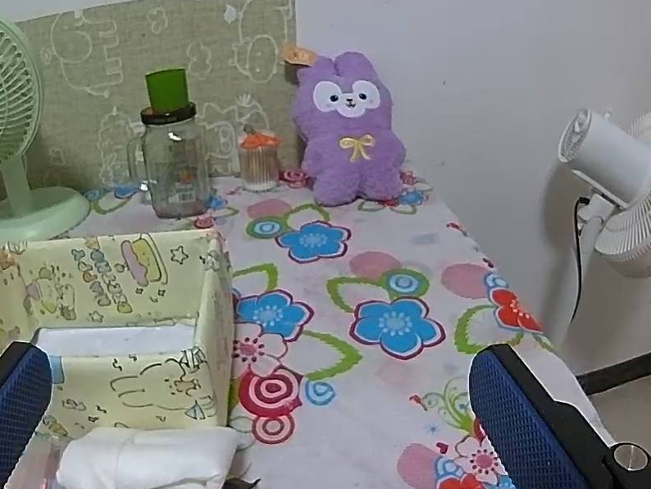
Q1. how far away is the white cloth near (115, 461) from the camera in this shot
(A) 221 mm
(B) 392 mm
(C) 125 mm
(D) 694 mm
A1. A

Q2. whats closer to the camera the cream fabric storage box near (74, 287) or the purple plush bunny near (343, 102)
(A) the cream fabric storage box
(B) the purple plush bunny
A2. A

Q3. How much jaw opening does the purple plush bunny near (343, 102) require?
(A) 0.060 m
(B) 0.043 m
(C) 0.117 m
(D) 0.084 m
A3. C

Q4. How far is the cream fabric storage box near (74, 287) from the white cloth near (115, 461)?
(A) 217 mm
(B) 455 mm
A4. A

